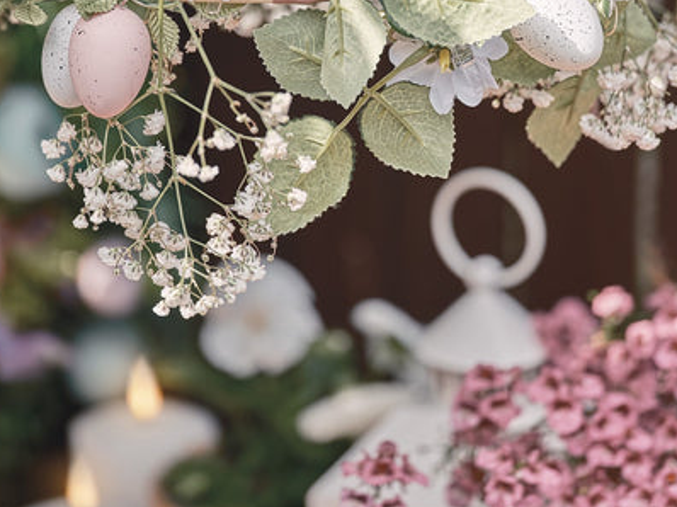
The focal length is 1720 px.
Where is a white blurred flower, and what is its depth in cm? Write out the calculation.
Position in the image: (264, 325)
Opposite edges: (211, 363), (312, 290)
Size in the image = √((312 - 211)² + (363 - 290)²) = 125 px
Real size ≈ 6.7 cm
Distance from the camera = focal length · real size / size in the image = 1720 · 6.7 / 125 = 92.2 cm
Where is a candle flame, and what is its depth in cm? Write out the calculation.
Position in the image: (143, 392)
Opposite edges: (140, 358), (147, 419)
Size in the image = √((147 - 140)² + (419 - 358)²) = 61 px
Real size ≈ 3.4 cm
Distance from the camera = focal length · real size / size in the image = 1720 · 3.4 / 61 = 95.9 cm
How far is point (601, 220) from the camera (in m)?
0.920
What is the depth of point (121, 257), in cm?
54.0
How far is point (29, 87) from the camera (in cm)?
96.9
